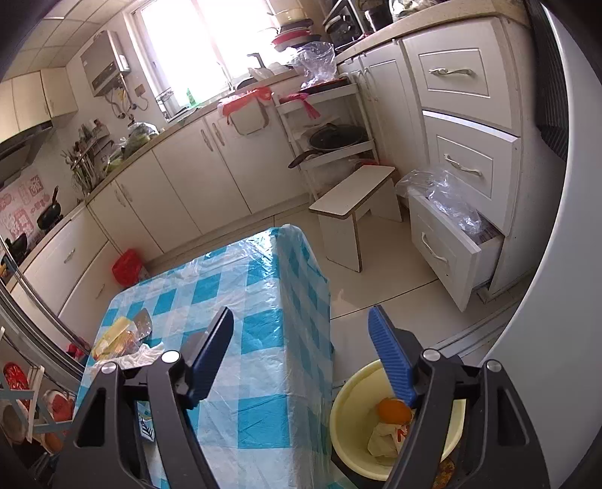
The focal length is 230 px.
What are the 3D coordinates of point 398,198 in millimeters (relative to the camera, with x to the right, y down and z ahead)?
(424, -237, 929)

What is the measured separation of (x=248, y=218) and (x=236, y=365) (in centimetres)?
122.7

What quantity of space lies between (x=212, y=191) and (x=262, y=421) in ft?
4.218

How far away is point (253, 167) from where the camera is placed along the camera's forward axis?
1194 millimetres

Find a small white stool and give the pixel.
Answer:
[353, 199]

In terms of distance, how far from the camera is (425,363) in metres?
0.067

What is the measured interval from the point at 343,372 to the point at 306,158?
85.8cm

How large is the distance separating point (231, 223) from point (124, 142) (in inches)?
36.89

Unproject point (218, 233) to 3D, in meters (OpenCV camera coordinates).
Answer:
(-0.534, -0.123, 1.420)

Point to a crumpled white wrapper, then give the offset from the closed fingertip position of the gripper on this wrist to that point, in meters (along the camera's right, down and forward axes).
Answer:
(383, 438), offset (0.191, 0.398, 0.257)

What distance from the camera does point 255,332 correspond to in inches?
10.36

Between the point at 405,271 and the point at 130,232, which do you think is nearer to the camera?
the point at 405,271

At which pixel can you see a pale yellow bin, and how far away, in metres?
(353, 410), 0.335 metres

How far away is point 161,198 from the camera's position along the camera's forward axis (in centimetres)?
122.1

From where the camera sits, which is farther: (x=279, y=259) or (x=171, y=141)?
(x=171, y=141)

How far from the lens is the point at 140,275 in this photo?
132.6 centimetres

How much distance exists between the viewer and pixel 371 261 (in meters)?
0.869

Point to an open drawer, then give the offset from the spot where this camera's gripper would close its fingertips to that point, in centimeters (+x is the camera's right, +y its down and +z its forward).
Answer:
(447,248), offset (35.8, -4.7, 36.0)

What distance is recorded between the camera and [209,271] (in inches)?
15.82

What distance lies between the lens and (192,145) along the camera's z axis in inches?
42.01

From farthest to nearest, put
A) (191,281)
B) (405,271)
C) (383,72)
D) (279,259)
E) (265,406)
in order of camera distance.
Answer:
(405,271) → (383,72) → (191,281) → (279,259) → (265,406)
